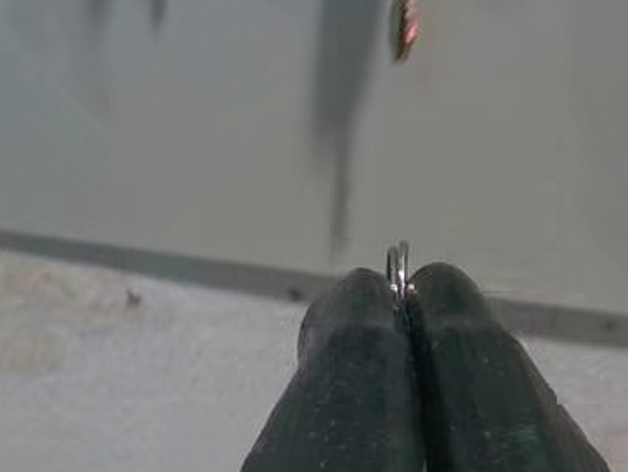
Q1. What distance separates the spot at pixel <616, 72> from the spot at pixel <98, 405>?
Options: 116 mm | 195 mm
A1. 195 mm

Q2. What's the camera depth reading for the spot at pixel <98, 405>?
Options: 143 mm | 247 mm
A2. 247 mm

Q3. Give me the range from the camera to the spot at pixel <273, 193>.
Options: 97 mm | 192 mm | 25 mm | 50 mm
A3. 192 mm

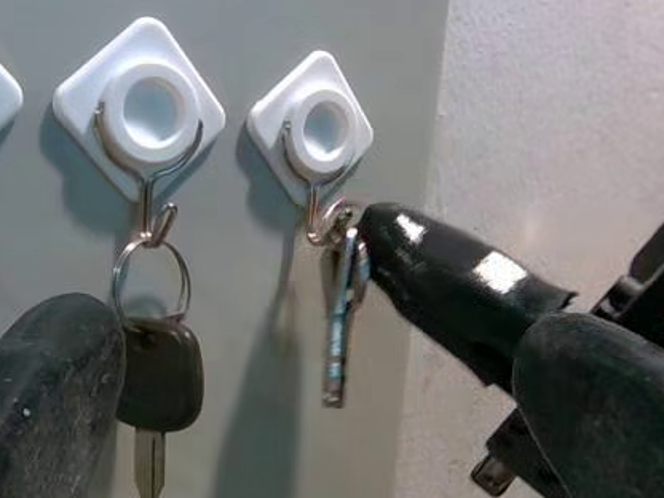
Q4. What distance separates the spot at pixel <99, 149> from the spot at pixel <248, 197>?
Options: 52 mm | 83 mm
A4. 52 mm

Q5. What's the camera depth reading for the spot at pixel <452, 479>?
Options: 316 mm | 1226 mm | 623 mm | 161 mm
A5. 316 mm

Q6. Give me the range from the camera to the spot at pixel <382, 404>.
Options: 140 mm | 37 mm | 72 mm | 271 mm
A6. 271 mm

